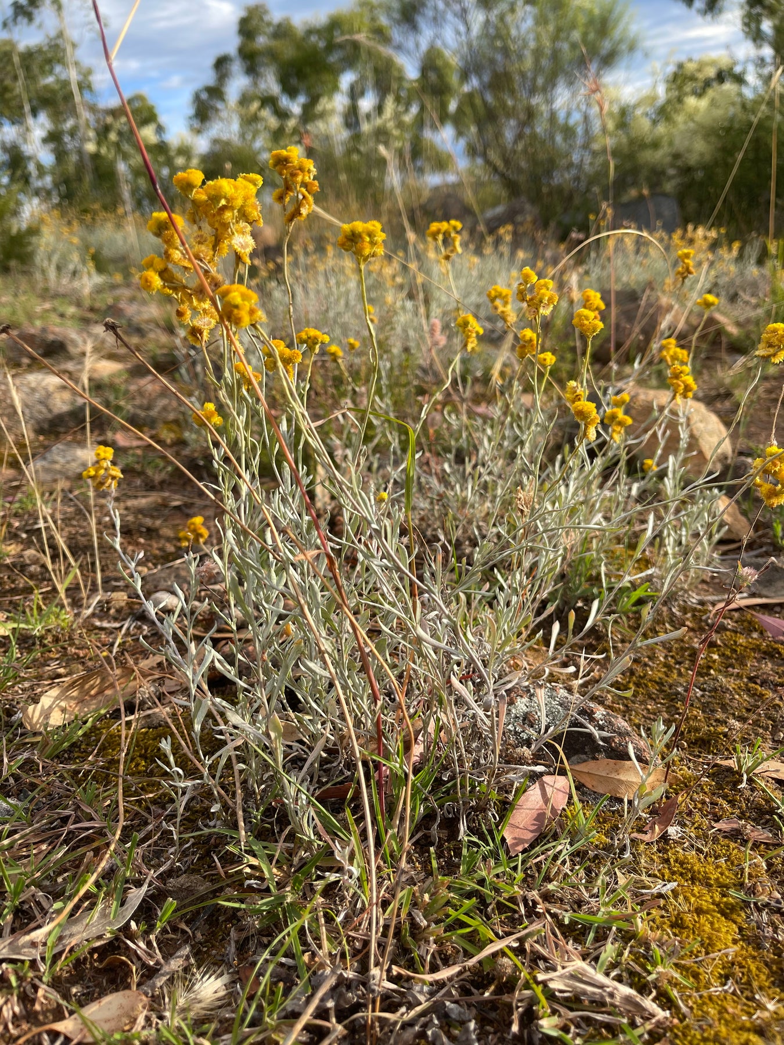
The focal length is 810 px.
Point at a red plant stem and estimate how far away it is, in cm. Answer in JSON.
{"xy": [695, 670], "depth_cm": 42.9}
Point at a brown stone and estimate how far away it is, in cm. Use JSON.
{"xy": [669, 444], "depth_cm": 84.9}
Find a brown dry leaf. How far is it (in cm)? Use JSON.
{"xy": [600, 991], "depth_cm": 34.5}
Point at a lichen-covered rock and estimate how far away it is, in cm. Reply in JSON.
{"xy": [571, 723], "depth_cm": 49.0}
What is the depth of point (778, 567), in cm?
66.8
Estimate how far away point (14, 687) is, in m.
0.55
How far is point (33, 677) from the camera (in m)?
0.56
